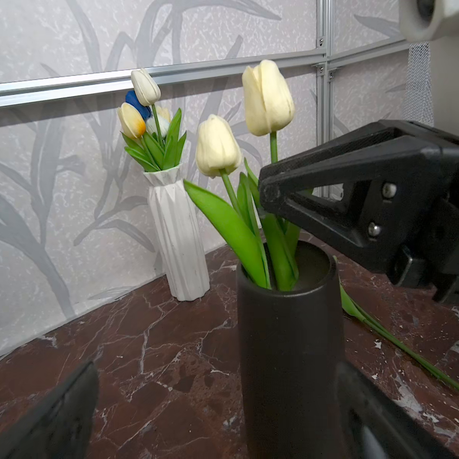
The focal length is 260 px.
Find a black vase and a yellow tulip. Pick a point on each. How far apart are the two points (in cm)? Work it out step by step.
Black vase: at (289, 324), depth ≈ 15.9 cm
Yellow tulip: at (269, 101), depth ≈ 17.0 cm
Gap across the image ≈ 13.4 cm
Depth gap = 17.0 - 15.9 = 1.1 cm
Distance = √(gap across the image² + depth gap²) = √(13.4² + 1.1²) = 13.4 cm
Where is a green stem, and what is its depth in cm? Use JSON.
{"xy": [223, 173], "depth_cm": 18.8}
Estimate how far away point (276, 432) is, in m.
0.194
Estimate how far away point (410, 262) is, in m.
0.127
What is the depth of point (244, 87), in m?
0.180
